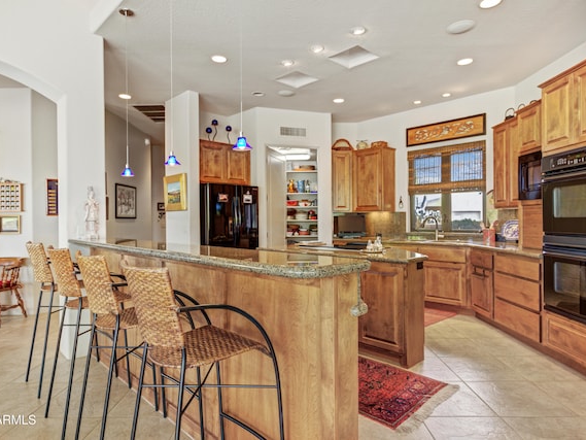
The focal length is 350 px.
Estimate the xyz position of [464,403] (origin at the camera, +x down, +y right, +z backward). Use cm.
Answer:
(125, 117, -241)

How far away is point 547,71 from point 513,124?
78cm

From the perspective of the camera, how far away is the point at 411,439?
6.67ft

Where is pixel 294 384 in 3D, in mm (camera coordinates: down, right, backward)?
(728, 4, -1559)

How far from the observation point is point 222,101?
17.6 ft

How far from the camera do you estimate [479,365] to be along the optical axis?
3.03 meters

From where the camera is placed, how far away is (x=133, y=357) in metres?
2.74

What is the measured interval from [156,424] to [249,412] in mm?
836

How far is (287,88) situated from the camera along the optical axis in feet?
15.9

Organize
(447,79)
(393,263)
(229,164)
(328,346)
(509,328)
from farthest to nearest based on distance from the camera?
(229,164) > (447,79) > (509,328) > (393,263) > (328,346)

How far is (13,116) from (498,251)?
6.47 metres

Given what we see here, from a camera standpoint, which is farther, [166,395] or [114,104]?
[114,104]

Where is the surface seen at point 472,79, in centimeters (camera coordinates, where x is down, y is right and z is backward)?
(-183, 234, -463)

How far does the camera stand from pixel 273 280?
162 cm

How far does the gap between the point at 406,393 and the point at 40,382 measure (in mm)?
2665

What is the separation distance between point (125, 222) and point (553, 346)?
6800mm

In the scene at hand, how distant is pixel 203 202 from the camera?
502 centimetres

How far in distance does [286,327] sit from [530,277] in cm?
298

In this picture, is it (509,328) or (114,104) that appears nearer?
(509,328)

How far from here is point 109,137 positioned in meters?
6.18

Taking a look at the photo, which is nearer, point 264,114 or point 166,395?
point 166,395

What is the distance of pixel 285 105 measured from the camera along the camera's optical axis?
5613 millimetres

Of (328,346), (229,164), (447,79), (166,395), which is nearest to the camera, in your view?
(328,346)
